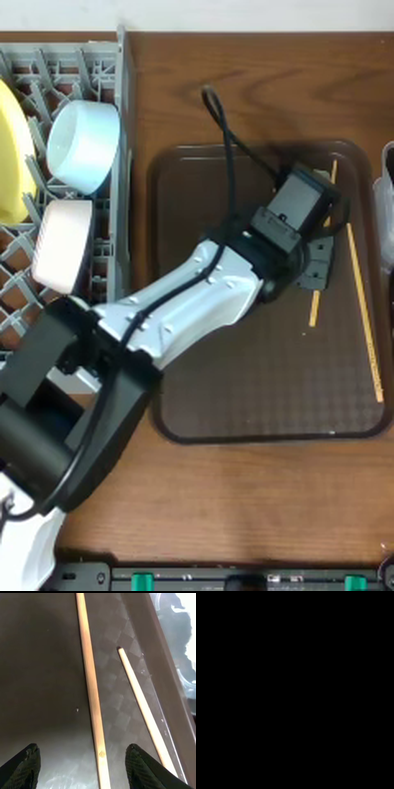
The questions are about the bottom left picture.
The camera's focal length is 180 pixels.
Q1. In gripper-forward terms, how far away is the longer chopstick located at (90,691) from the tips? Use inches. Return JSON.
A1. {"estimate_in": 2.0}

